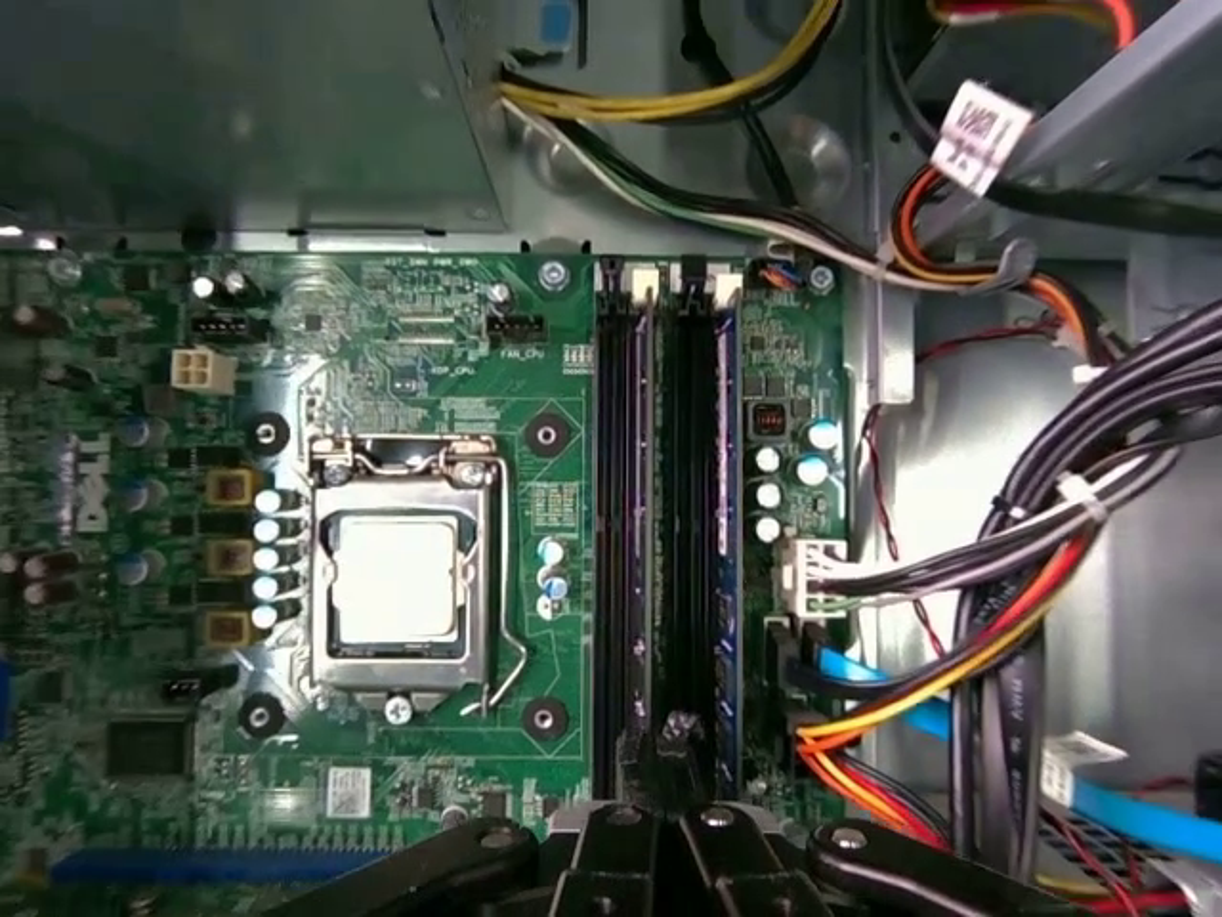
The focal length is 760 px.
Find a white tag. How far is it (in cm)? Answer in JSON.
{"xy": [978, 130], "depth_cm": 13.5}
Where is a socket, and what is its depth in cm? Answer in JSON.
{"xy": [398, 575], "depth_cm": 19.6}
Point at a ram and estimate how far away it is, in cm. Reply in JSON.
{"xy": [728, 518], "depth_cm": 18.1}
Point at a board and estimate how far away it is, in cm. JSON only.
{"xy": [384, 344], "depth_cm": 20.4}
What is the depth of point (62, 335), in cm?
20.1
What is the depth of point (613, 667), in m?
0.20
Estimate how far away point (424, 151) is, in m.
0.17
